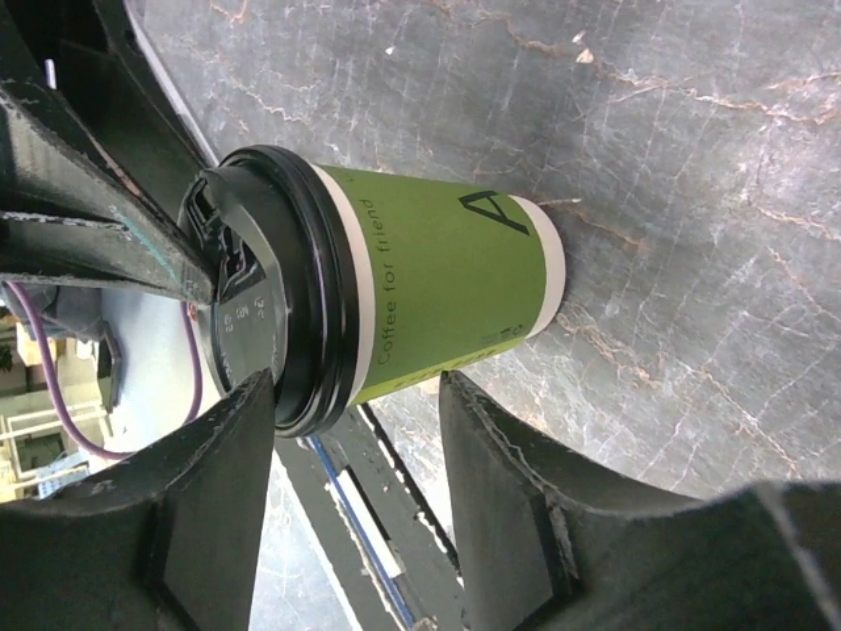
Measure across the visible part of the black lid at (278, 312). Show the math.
Real size ≈ 8.0 cm
Opposite edges: (257, 148), (295, 436)
Size in the image = √((295 - 257)² + (436 - 148)²) = 290 px
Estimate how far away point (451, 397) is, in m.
0.13
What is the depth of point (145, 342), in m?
0.68
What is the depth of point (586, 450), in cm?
21.8
